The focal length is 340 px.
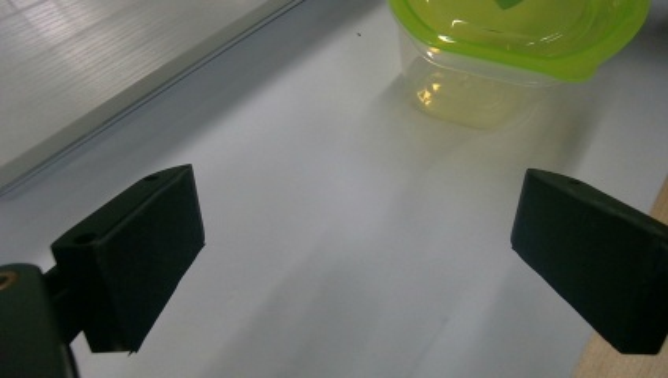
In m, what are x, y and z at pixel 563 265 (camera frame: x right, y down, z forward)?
(0.052, 0.017, 0.078)

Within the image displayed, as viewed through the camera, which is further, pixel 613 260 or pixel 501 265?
pixel 501 265

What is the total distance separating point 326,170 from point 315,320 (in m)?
0.07

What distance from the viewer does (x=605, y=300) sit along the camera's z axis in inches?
2.66

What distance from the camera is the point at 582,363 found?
125 mm

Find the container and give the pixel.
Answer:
(511, 40)

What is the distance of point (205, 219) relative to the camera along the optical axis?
158mm

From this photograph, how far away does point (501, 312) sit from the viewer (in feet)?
0.44

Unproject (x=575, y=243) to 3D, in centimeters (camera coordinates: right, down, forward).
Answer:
(5.3, 1.2, 7.4)

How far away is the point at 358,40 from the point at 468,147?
10.4cm

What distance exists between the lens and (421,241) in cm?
15.1

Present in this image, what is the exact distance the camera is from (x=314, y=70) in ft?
0.69

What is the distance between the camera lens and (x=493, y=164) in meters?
0.17

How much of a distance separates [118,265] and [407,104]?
165 millimetres

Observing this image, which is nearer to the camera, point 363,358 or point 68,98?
point 363,358

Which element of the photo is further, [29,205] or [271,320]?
[29,205]

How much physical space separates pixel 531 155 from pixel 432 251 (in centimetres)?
7.8

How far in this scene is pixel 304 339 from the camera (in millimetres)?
131
